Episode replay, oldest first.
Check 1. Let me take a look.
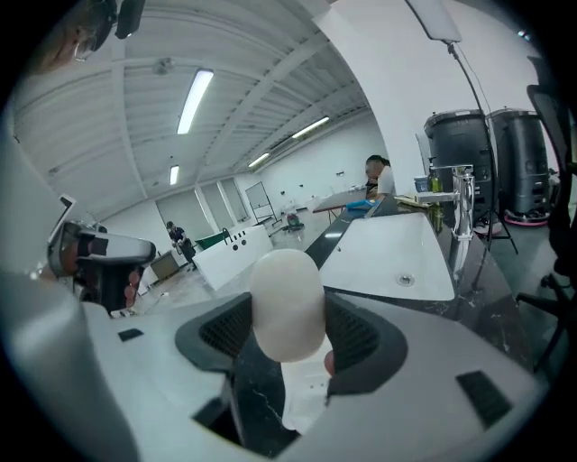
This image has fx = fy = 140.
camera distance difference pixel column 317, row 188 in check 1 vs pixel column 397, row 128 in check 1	4.2 metres
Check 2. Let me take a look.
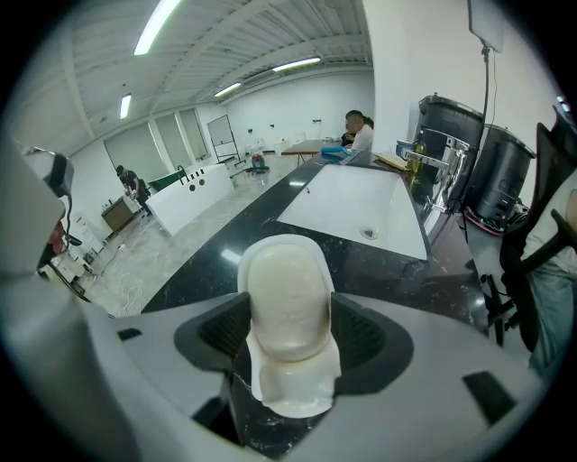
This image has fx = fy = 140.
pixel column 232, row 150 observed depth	4.4 metres
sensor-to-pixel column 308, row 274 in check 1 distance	0.1 metres
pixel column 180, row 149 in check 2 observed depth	3.6 metres
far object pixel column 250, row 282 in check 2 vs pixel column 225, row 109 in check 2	pixel column 225, row 109 in check 2
